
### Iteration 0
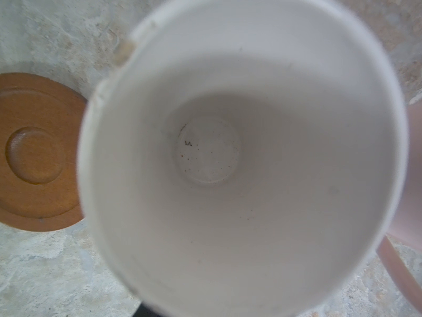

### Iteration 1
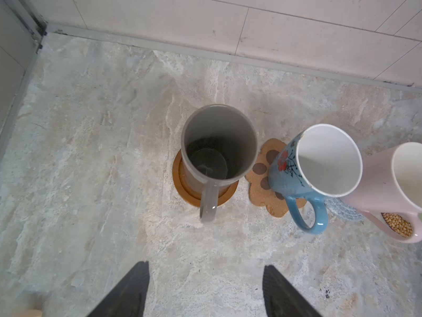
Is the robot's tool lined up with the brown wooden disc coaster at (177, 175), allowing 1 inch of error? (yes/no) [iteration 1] no
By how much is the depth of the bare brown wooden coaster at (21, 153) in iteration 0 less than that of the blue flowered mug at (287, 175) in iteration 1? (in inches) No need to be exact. 4 inches
